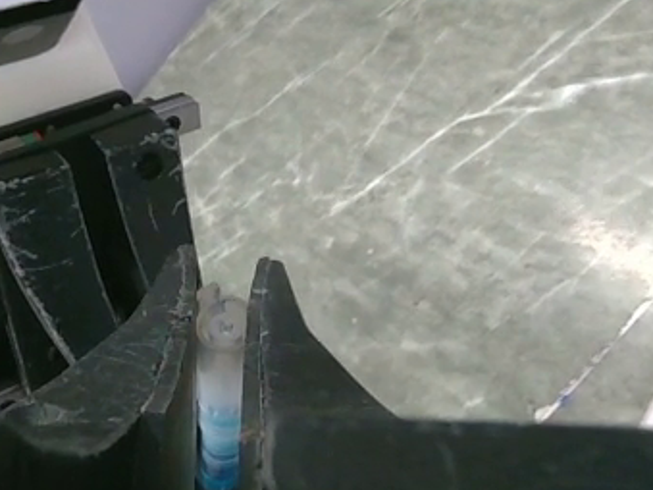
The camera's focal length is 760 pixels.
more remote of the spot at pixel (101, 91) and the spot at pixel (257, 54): The spot at pixel (257, 54).
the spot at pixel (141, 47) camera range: 0.735 m.
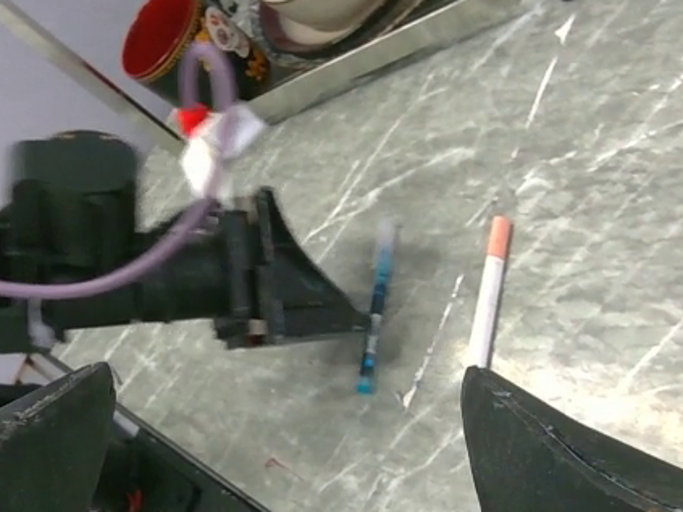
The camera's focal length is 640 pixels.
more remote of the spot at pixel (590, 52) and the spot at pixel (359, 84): The spot at pixel (359, 84).
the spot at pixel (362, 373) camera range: 0.458 m.
